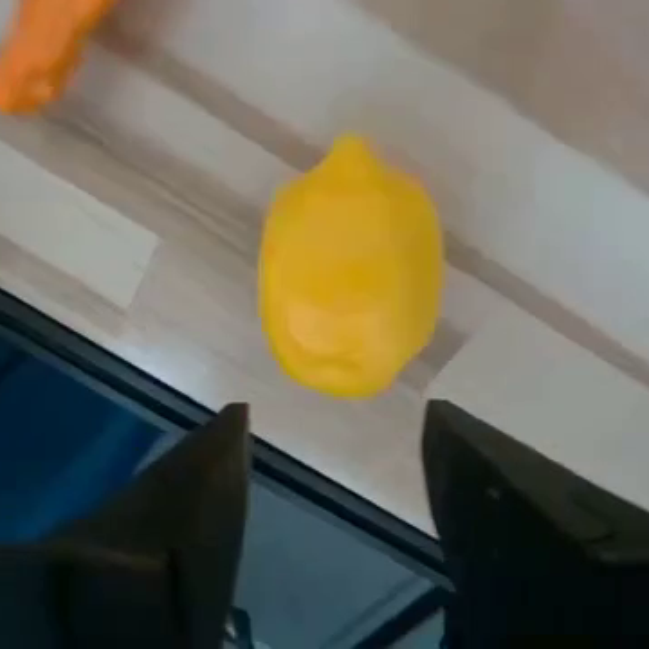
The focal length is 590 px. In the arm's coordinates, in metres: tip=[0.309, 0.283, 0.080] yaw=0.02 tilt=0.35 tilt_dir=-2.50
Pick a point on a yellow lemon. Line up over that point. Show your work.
Yellow lemon: at (350, 249)
Where the gripper would land: (367, 339)
Offset right in the image ≈ -0.007 m
Offset up in the image ≈ 0.018 m
Image right, in the arm's axes = (cos(yaw), sin(yaw)) = (cos(0.02), sin(0.02)) = (1.000, 0.020)
Image up, in the arm's axes = (-sin(yaw), cos(yaw)) = (-0.020, 1.000)
Move = offset right * image right + offset up * image up = -0.007 * (1.000, 0.020) + 0.018 * (-0.020, 1.000) = (-0.007, 0.018) m
New position = tip + move = (0.309, 0.283) + (-0.007, 0.018) = (0.302, 0.301) m
Distance to move = sqrt((-0.007)^2 + 0.018^2) = 0.019 m
Lined up before the move (within 0.02 m)? 0.019 < 0.02, so yes
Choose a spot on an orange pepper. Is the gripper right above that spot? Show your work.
Orange pepper: at (62, 29)
Where the gripper would land: (367, 339)
Offset right in the image ≈ -0.083 m
Offset up in the image ≈ 0.061 m
Image right, in the arm's axes = (cos(yaw), sin(yaw)) = (cos(0.02), sin(0.02)) = (1.000, 0.020)
Image up, in the arm's axes = (-sin(yaw), cos(yaw)) = (-0.020, 1.000)
Move = offset right * image right + offset up * image up = -0.083 * (1.000, 0.020) + 0.061 * (-0.020, 1.000) = (-0.084, 0.059) m
New position = tip + move = (0.309, 0.283) + (-0.084, 0.059) = (0.225, 0.342) m
Distance to move = sqrt((-0.084)^2 + 0.059^2) = 0.103 m
Lined up (within 0.02 m)? 0.103 >= 0.02, so no
